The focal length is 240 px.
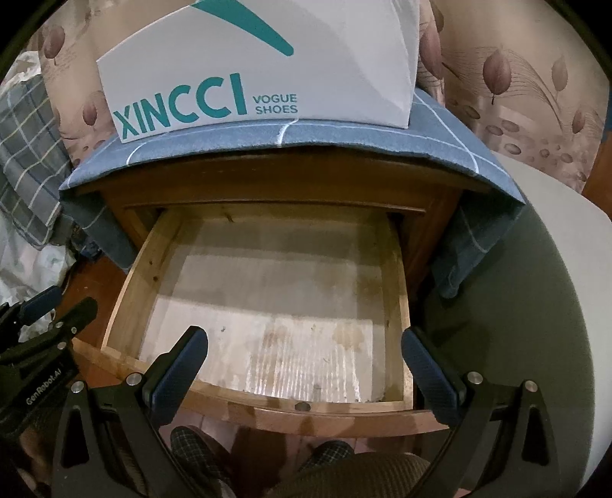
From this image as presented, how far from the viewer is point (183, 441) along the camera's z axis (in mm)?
342

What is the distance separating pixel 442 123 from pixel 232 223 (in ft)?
1.169

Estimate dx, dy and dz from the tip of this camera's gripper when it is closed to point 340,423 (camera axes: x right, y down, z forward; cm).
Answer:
(2.8, 10.0, 3.5)

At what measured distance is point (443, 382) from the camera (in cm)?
6.4

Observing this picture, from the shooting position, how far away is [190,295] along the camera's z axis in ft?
1.079

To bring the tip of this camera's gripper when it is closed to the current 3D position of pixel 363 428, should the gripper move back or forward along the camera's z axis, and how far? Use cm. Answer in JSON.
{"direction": "forward", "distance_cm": 3.3}

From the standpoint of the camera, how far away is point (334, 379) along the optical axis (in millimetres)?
257

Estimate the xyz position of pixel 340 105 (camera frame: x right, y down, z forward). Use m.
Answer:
(0.024, -0.111, 0.139)

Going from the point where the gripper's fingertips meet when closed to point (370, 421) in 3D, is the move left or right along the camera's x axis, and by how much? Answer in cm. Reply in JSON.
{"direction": "right", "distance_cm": 5.3}

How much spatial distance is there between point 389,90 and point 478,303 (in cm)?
27.1

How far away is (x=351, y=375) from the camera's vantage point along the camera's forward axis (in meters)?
0.258

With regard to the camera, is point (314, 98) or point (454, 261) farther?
point (454, 261)

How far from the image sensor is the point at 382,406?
0.574 feet

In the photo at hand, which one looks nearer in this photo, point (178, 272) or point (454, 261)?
point (454, 261)

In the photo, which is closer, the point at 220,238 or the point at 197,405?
the point at 197,405

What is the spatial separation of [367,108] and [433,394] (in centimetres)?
17.2

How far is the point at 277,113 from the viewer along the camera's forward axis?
152 millimetres

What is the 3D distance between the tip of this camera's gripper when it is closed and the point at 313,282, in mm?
207

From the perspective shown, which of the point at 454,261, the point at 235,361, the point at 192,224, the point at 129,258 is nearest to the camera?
the point at 454,261

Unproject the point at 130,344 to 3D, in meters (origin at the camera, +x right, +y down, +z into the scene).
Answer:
(-0.260, 0.122, 0.260)

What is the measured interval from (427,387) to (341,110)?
17.3cm

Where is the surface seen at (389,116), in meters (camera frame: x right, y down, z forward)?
(0.059, -0.104, 0.139)

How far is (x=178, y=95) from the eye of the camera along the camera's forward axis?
5.49 inches

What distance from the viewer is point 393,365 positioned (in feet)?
0.754

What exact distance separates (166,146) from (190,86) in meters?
0.055

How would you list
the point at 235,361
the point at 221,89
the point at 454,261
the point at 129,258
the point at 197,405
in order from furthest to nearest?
the point at 129,258
the point at 235,361
the point at 454,261
the point at 197,405
the point at 221,89

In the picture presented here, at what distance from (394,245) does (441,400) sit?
0.244m
